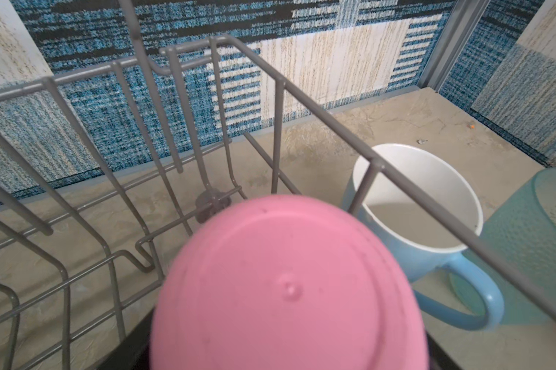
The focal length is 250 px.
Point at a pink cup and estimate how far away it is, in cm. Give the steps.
Pixel: (287, 299)
Opposite edges: (161, 290), (411, 290)
Apparent span = 411 - 161 = 250 px
Real span ~ 6.3 cm
Distance from the camera = focal length * real span / apparent span = 250 * 6.3 / 250 = 6.3 cm
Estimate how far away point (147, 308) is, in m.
0.091
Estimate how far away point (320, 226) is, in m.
0.072
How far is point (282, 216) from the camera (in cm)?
7.3
